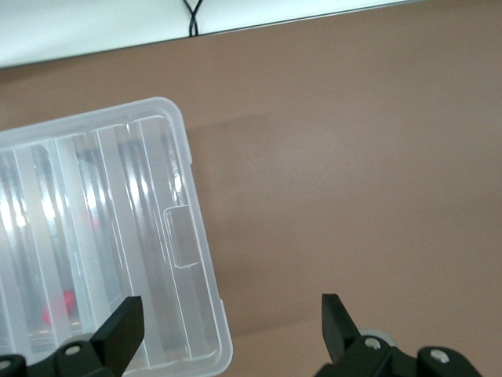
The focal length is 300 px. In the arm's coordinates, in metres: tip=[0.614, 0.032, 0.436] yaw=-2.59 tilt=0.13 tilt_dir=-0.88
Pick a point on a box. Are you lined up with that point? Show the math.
Box: pixel (102, 227)
Where the gripper would land: (249, 222)
Error right in the picture ≈ -0.217 m
Error up in the picture ≈ 0.009 m
Picture right, in the arm's axes = (cos(yaw), sin(yaw)) = (cos(-2.59), sin(-2.59)) = (-0.852, -0.524)
Picture up, in the arm's axes = (-sin(yaw), cos(yaw)) = (0.524, -0.852)
Move = error right · picture right + error up · picture up = -0.217 · (-0.852, -0.524) + 0.009 · (0.524, -0.852) = (0.190, 0.106) m
Target = tip + move = (0.614, 0.032) + (0.190, 0.106) = (0.804, 0.138) m
Length of the move = √(0.190² + 0.106²) = 0.218 m
Lined up (within 0.02 m)? 0.218 ≥ 0.02, so no
